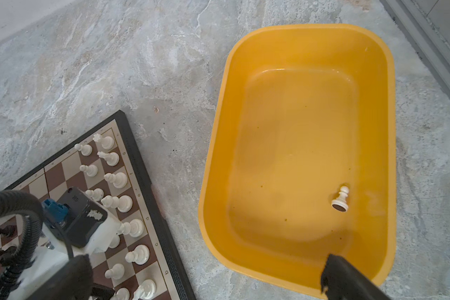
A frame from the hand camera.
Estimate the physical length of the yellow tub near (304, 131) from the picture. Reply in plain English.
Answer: It's about 24.9 cm long.
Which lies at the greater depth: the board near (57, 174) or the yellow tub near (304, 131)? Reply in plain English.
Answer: The board is further.
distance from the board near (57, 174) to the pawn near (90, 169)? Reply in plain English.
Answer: approx 6.3 cm
